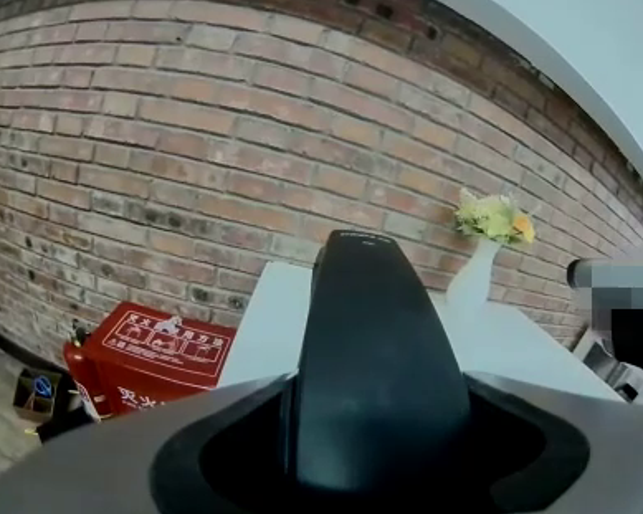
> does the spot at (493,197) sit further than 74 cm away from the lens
No
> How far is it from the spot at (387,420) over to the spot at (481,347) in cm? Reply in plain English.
In the real scene, the spot at (387,420) and the spot at (481,347) are separated by 49.7 cm, point to point.
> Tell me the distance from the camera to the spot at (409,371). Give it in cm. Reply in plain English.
Relative to the camera, the spot at (409,371) sits at a depth of 7.8 cm.
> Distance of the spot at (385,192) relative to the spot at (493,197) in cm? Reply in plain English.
As the crow flies, the spot at (493,197) to the spot at (385,192) is 25.6 cm.
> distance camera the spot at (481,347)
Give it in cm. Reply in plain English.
From the viewpoint of this photo, the spot at (481,347) is 43.0 cm away.
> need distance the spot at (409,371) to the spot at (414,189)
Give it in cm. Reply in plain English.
The spot at (414,189) lies at a distance from the spot at (409,371) of about 54.1 cm.
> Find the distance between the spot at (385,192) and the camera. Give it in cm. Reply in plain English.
The spot at (385,192) sits 54.7 cm from the camera.
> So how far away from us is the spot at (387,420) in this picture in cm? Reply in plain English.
The range from the camera to the spot at (387,420) is 6.5 cm.
